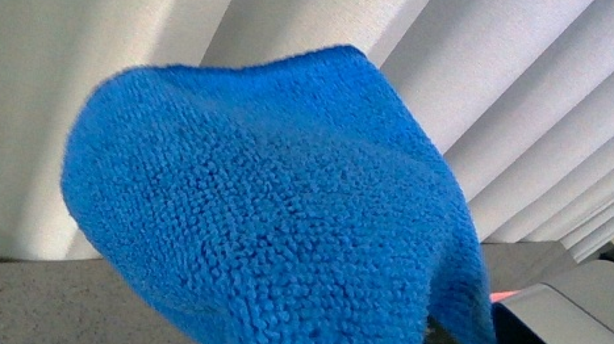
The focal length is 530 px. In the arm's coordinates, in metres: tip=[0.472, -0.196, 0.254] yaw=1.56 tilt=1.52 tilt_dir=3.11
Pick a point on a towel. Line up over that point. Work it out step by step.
Towel: pixel (274, 202)
Going straight down, the gripper lands at: (341, 324)
Gap right in the picture ≈ -0.025 m
Gap up in the picture ≈ -0.004 m
Picture right, in the arm's axes = (cos(yaw), sin(yaw)) = (cos(1.56), sin(1.56)) = (0.011, 1.000)
Picture up, in the arm's axes = (-sin(yaw), cos(yaw)) = (-1.000, 0.011)
Move = gap right × picture right + gap up × picture up = -0.025 × (0.011, 1.000) + (-0.004) × (-1.000, 0.011) = (0.004, -0.025) m
Goal = tip + move = (0.472, -0.196) + (0.004, -0.025) = (0.476, -0.221) m
Length of the move = √(0.004² + (-0.025)²) = 0.025 m
Lined up already (within 0.02 m)? 0.025 ≥ 0.02, so no
